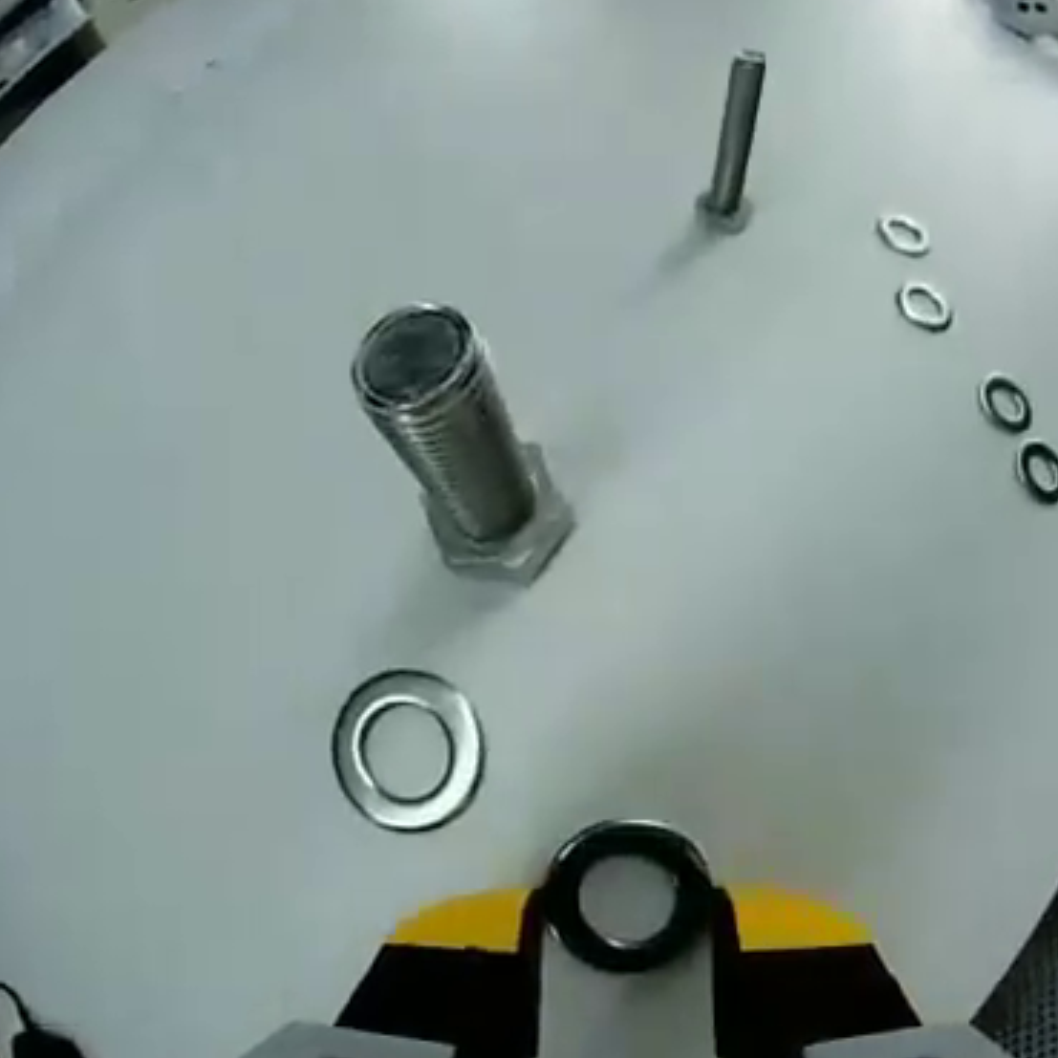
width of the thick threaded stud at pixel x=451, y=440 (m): 0.018
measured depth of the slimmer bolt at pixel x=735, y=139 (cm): 11.9
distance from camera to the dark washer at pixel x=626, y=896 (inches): 4.8
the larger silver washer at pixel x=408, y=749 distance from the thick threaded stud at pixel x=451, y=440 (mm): 76
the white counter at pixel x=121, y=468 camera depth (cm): 14.1
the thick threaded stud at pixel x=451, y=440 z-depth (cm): 8.1
